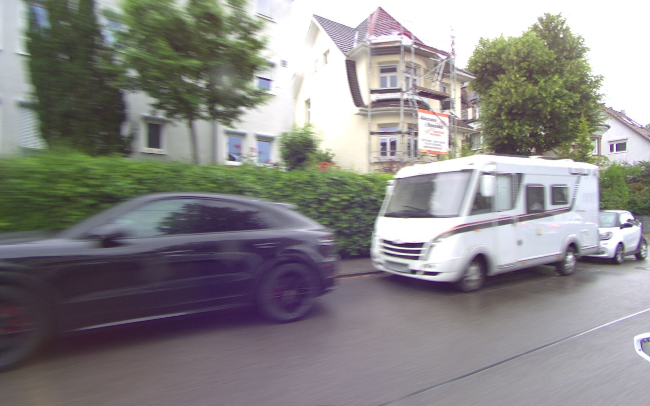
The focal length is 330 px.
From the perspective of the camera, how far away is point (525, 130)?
21699 millimetres

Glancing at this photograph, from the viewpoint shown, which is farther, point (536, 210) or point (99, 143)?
point (99, 143)

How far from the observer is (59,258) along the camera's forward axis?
10.4 ft

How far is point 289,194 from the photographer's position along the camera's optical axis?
8.41 m

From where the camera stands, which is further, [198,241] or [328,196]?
[328,196]

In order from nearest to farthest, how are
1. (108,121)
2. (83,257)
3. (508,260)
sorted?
(83,257) < (508,260) < (108,121)

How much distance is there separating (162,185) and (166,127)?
4557 millimetres

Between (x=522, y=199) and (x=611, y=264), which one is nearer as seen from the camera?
(x=522, y=199)

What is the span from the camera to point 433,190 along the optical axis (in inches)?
341

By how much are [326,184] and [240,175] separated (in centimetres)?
239

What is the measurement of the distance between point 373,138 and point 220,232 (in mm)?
14564

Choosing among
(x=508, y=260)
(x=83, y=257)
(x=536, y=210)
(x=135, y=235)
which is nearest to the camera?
(x=83, y=257)

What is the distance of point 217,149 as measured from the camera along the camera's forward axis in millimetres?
11727

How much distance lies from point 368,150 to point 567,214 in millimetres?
10665

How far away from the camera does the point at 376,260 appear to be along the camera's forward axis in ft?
23.3

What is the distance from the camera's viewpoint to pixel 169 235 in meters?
3.74

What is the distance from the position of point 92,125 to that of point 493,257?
28.9ft

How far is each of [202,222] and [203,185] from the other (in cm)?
360

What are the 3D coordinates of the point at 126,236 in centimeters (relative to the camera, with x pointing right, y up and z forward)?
(-213, -32, 354)

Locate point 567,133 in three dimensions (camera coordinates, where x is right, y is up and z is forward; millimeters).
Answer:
(15291, 4384, 21226)

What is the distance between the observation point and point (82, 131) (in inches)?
287

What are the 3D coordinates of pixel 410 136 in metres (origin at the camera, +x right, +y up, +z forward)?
(4.51, 3.61, 18.06)

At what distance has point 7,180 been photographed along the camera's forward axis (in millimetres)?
5697
